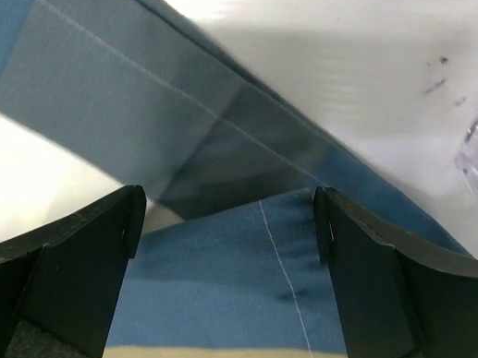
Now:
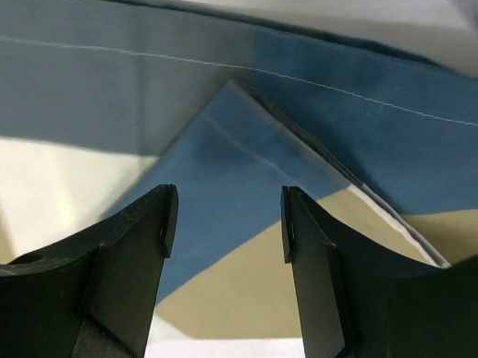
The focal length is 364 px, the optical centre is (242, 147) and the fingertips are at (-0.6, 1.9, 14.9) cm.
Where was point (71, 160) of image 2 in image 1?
[81, 175]
